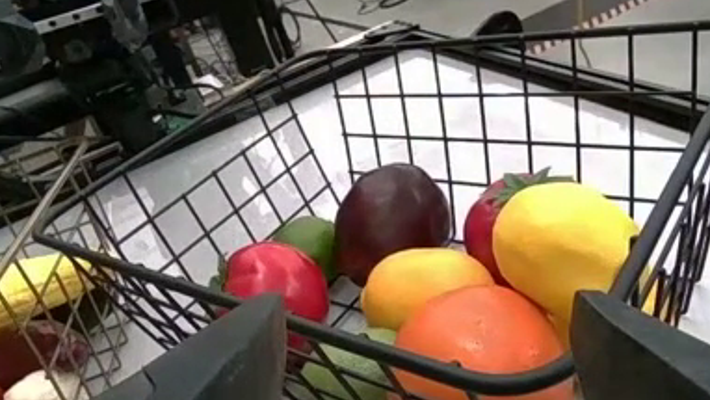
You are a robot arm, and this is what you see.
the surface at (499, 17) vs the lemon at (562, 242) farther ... The surface at (499, 17)
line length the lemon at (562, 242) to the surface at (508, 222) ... 2.6cm
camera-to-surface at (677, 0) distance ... 351.6cm
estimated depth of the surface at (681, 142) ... 43.6cm
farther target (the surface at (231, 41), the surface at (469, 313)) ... The surface at (231, 41)
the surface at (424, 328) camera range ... 23.6cm
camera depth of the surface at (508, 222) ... 24.8cm
